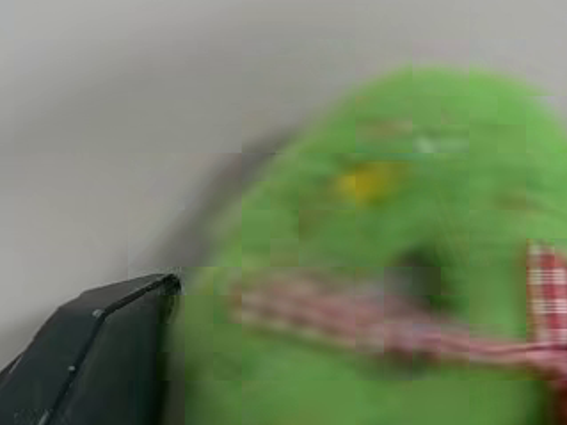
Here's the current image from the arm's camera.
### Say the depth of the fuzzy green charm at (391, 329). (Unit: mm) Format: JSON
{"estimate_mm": 85}

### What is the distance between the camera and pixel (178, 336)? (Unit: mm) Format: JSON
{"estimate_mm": 91}

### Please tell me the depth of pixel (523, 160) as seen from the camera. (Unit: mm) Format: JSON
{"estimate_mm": 97}

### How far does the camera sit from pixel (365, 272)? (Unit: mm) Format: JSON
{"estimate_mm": 90}

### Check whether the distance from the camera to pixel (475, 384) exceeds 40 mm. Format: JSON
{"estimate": true}

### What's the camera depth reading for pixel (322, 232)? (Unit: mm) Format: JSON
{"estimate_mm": 93}

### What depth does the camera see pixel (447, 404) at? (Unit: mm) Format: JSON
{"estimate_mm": 83}

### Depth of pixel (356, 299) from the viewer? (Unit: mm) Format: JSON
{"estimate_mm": 88}

